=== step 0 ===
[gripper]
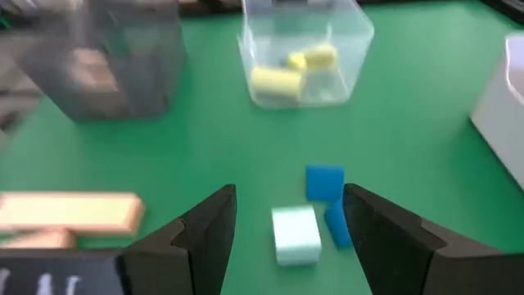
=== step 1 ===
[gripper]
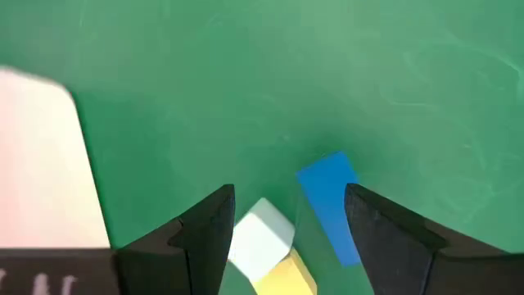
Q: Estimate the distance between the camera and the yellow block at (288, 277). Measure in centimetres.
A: about 14.7 cm
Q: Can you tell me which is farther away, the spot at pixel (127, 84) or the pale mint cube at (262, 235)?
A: the spot at pixel (127, 84)
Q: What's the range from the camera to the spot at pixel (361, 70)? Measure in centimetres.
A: about 14.9 cm
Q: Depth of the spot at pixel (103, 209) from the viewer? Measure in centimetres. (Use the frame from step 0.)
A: about 21.6 cm
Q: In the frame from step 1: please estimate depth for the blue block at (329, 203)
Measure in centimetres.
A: about 14.3 cm
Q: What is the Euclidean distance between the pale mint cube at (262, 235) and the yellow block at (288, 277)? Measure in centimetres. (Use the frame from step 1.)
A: about 3.5 cm
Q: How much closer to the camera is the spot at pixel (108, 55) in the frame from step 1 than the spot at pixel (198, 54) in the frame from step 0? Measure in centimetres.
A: 23.7 cm
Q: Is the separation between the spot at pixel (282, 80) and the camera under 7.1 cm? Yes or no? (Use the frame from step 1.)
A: no
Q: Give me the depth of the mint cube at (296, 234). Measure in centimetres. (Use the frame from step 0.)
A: about 17.7 cm
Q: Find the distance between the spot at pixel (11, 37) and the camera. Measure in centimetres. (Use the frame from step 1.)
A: about 19.6 cm
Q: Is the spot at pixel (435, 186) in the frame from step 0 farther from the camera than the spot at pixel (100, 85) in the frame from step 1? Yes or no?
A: yes
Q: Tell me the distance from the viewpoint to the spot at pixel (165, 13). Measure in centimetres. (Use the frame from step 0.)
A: about 36.2 cm
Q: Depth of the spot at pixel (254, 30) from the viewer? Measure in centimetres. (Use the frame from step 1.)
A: about 15.9 cm
